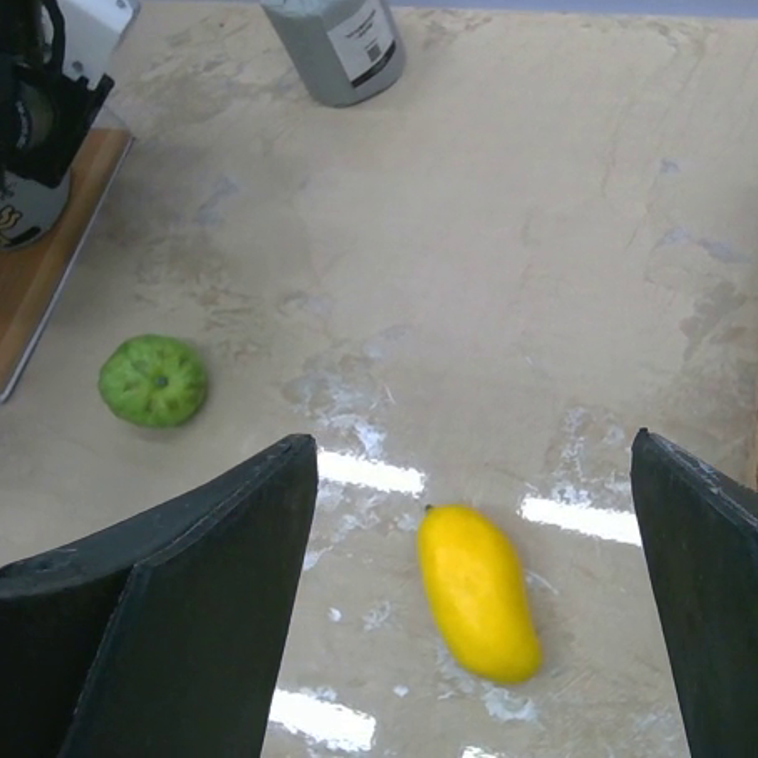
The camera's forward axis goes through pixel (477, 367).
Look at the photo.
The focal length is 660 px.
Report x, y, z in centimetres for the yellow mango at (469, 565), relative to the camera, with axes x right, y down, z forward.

-0.5, 12.5, 41.5

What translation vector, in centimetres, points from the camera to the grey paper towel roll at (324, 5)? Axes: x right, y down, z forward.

-12.8, -30.2, 54.4

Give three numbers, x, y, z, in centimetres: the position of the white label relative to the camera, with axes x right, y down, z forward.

-10.4, -29.4, 58.4

